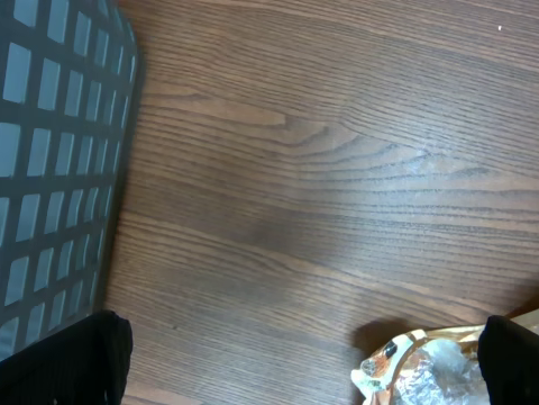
Q1. how much further does the gripper need to advance to be level with the tall grey plastic basket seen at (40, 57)
Report lengths in cm.
A1. 13.2cm

Q2. How far left or right should I steer the arm to line up with the tall grey plastic basket in cm?
A2. 13.5cm left

Q3. vertical offset of the tall grey plastic basket from the tool axis in the gripper's frame in cm?
A3. 5.8cm up

